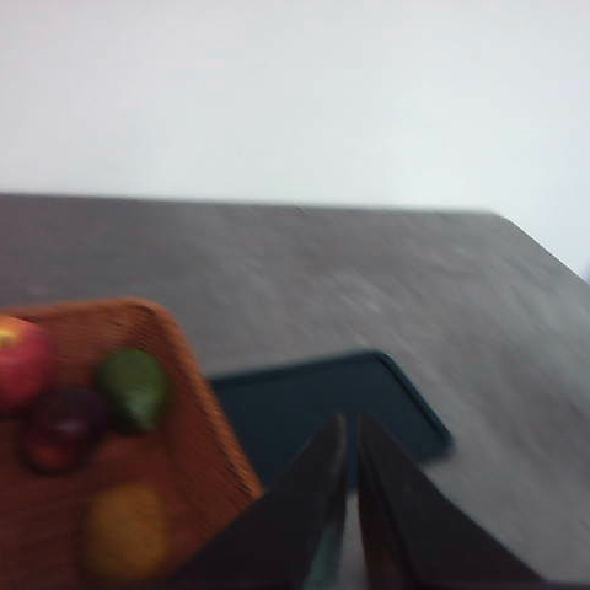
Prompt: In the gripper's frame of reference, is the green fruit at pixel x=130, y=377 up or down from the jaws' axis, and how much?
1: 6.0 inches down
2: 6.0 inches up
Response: 1

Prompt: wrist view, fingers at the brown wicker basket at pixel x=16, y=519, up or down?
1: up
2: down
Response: 2

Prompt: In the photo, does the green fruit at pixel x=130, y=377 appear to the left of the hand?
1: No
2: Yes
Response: 2

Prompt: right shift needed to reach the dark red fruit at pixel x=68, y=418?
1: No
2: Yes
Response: 1

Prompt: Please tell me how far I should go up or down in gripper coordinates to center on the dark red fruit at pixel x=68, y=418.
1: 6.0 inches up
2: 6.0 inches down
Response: 2

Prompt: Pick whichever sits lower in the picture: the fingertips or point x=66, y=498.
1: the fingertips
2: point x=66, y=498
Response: 2

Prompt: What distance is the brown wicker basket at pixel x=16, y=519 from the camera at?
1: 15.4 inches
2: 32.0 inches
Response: 1

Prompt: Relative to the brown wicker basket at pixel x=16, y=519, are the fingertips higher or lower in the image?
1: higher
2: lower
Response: 1

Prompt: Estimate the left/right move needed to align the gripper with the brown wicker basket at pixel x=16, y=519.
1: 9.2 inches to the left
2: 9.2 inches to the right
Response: 1

